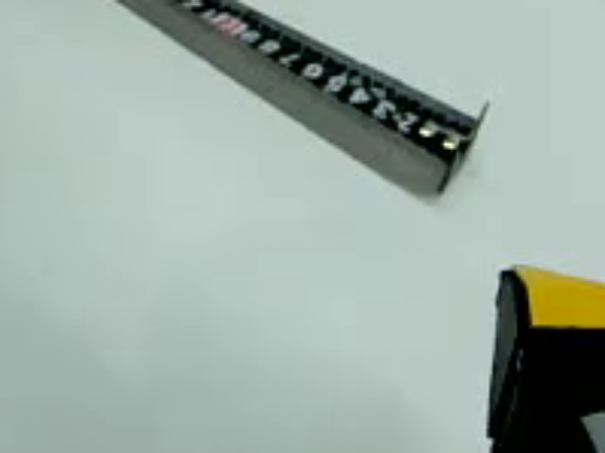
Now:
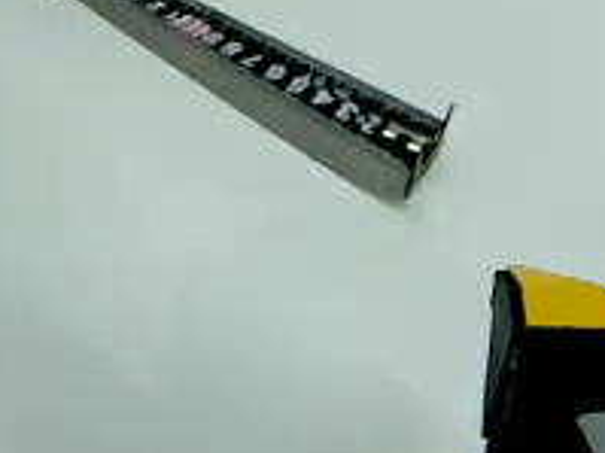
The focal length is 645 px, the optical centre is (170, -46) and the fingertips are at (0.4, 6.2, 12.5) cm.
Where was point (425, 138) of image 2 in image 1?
[460, 136]
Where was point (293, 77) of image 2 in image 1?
[330, 76]
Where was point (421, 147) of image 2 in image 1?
[457, 145]
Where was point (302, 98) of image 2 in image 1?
[340, 97]
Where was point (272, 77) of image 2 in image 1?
[309, 75]
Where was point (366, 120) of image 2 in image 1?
[402, 118]
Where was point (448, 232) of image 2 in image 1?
[475, 229]
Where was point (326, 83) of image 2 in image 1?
[363, 82]
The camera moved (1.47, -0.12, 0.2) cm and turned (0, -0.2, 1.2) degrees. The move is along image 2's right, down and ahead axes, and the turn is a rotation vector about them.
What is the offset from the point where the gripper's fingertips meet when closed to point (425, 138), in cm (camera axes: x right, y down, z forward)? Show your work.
In image 1: (460, 136)
Lens distortion: too large to triangulate
Depth: about 18.2 cm
Right of the camera: about 7.8 cm
Down from the camera: about 5.7 cm
Offset = (right, down, depth) - fingertips = (7.8, 5.7, 18.2) - (0.4, 6.2, 12.5) = (7.4, -0.5, 5.7) cm
Between the fingers? no
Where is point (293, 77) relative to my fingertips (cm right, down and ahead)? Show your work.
In image 1: (330, 76)
Lens distortion: small
With the camera's turn undone = (330, 76) rotated by (0, 0.2, -1.2) degrees = (335, 73)
Disparity in x = 335 - 293 = 42 px
Pixels from centre = 335 - 170 = 165 px
Depth = (focal length * move right - pixels from centre * move ahead) / disparity = (645 * 1.47 - 165 * 0.2) / 42 = (948.15 - 33) / 42 = 915.15 / 42 = 21.8 cm
Right of the camera: about 4.3 cm
Down from the camera: about 4.3 cm
Offset = (right, down, depth) - fingertips = (4.3, 4.3, 21.8) - (0.4, 6.2, 12.5) = (3.9, -1.9, 9.3) cm
Between the fingers? no
